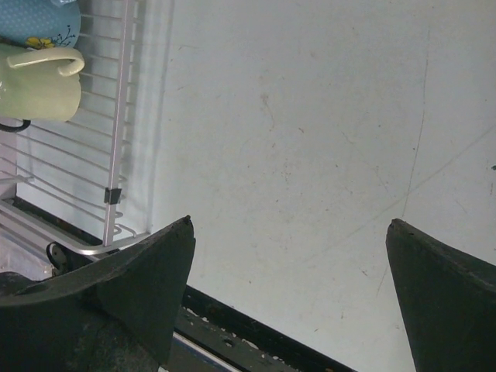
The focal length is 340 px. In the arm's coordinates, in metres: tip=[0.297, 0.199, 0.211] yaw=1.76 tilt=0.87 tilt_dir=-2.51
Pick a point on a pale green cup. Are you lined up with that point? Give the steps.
Pale green cup: pixel (22, 84)
Where the gripper would land if lowered straight down: (384, 180)
Offset right in the picture: about -0.385 m
Offset up in the picture: about 0.103 m
Picture right, in the arm's axes = (cos(yaw), sin(yaw)) = (cos(1.76), sin(1.76)) = (-0.188, 0.982)
Picture up, in the arm's axes = (-sin(yaw), cos(yaw)) = (-0.982, -0.188)
Move = offset right * picture right + offset up * picture up = -0.385 * (-0.188, 0.982) + 0.103 * (-0.982, -0.188) = (-0.029, -0.397) m
Target = tip + move = (0.297, 0.199) + (-0.029, -0.397) = (0.268, -0.198) m
Length of the move = sqrt((-0.029)^2 + (-0.397)^2) = 0.398 m
Lined up (within 0.02 m)? 0.398 >= 0.02, so no
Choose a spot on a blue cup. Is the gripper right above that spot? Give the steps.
Blue cup: pixel (36, 23)
Where the gripper would land if lowered straight down: (384, 180)
Offset right in the picture: about -0.382 m
Offset up in the picture: about 0.175 m
Picture right, in the arm's axes = (cos(yaw), sin(yaw)) = (cos(1.76), sin(1.76)) = (-0.188, 0.982)
Picture up, in the arm's axes = (-sin(yaw), cos(yaw)) = (-0.982, -0.188)
Move = offset right * picture right + offset up * picture up = -0.382 * (-0.188, 0.982) + 0.175 * (-0.982, -0.188) = (-0.100, -0.408) m
Target = tip + move = (0.297, 0.199) + (-0.100, -0.408) = (0.197, -0.209) m
Length of the move = sqrt((-0.100)^2 + (-0.408)^2) = 0.420 m
Lined up (within 0.02 m)? 0.420 >= 0.02, so no
